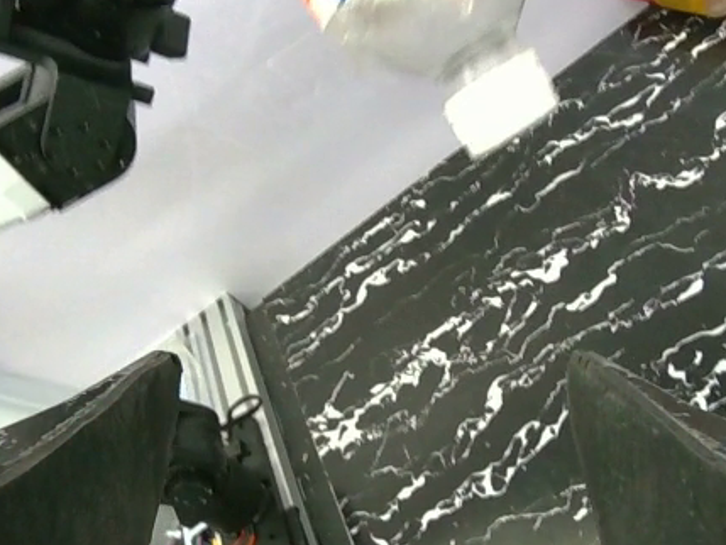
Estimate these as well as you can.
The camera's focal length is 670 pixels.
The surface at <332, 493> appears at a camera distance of 0.618 m.
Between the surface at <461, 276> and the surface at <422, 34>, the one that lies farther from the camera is the surface at <461, 276>.
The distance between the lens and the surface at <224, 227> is 0.827 m.
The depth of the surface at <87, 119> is 0.338 m.
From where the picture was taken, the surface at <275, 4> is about 0.690 m away.
